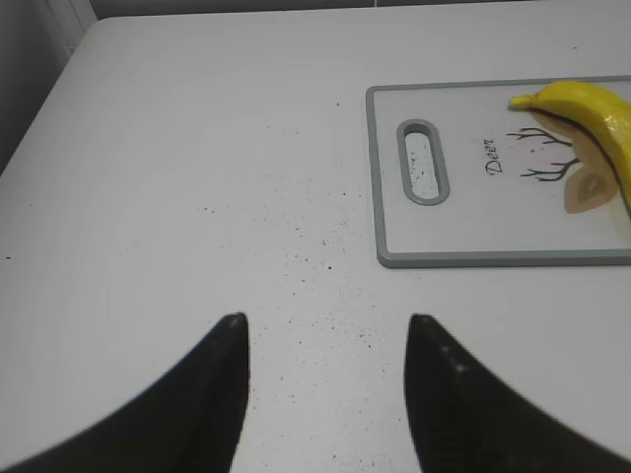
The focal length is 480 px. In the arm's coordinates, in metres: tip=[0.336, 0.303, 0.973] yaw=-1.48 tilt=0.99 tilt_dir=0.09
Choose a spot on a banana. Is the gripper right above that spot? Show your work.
Banana: pixel (586, 103)
Going straight down, the gripper lands: below the image
Offset right in the image ≈ 0.244 m
Offset up in the image ≈ 0.315 m
Image right, in the arm's axes = (cos(yaw), sin(yaw)) = (cos(-1.48), sin(-1.48)) = (0.091, -0.996)
Image up, in the arm's axes = (-sin(yaw), cos(yaw)) = (0.996, 0.091)
Move = offset right × image right + offset up × image up = 0.244 × (0.091, -0.996) + 0.315 × (0.996, 0.091) = (0.336, -0.214) m
New position = tip + move = (0.336, 0.303) + (0.336, -0.214) = (0.672, 0.089) m
Length of the move = √(0.336² + (-0.214)²) = 0.398 m
Lined up (within 0.02 m)? 0.398 ≥ 0.02, so no
